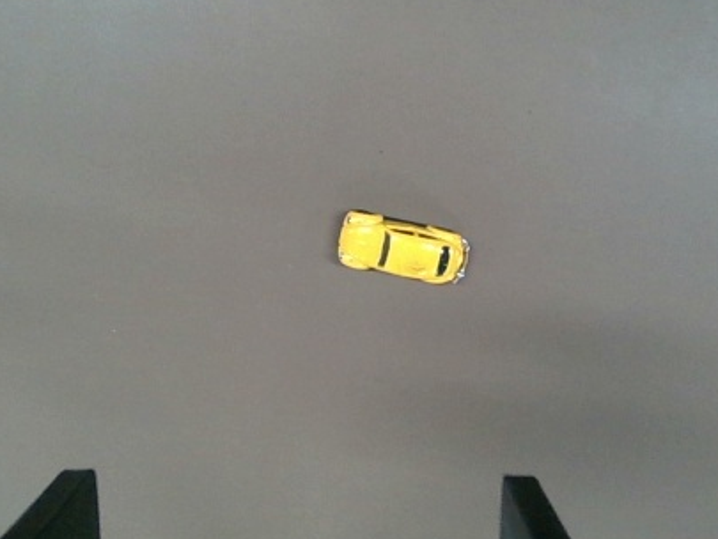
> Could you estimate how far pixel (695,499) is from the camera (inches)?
25.8
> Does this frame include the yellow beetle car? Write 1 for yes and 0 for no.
1
